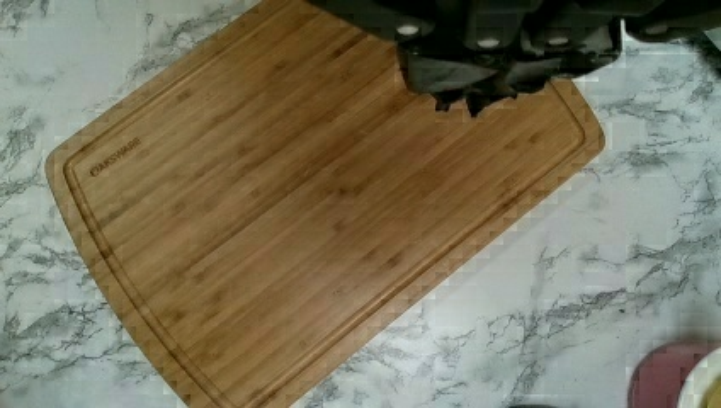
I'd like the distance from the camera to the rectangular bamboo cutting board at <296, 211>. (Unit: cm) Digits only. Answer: 44.0
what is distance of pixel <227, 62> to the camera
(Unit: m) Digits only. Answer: 0.469
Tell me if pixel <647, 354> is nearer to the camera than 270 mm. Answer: No.
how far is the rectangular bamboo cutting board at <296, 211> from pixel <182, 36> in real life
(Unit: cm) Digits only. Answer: 19.8
